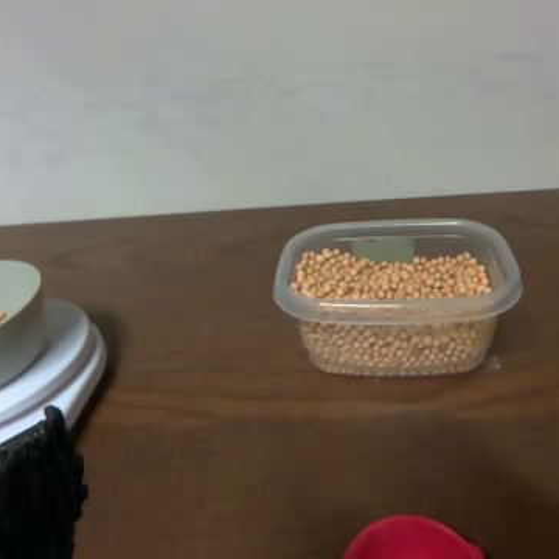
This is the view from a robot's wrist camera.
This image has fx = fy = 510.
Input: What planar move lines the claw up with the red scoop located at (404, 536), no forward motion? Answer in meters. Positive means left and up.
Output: (-0.038, -0.122)
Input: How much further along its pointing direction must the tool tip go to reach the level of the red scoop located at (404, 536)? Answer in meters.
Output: 0.080
